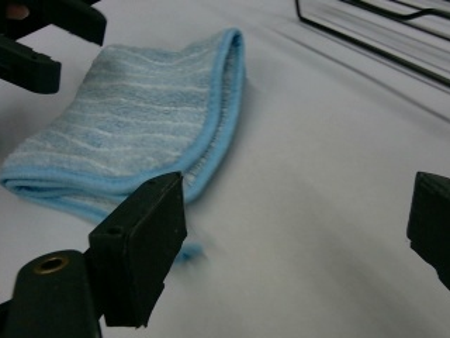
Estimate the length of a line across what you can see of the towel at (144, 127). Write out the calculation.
Real span ≈ 15.1 cm
Edge pixels: (18, 146), (238, 114)
Span in pixels = √((238 − 18)² + (146 − 114)²) = 222 px
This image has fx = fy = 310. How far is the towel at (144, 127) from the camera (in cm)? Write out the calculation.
Distance from the camera = focal length × real span ÷ span in pixels = 310 × 15.1 ÷ 222 = 21.1 cm
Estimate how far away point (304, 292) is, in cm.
14.8
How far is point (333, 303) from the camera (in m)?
0.143
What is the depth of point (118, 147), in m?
0.206
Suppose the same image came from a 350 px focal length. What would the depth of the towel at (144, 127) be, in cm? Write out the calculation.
Distance from the camera = focal length × real span ÷ span in pixels = 350 × 15.1 ÷ 222 = 23.8 cm
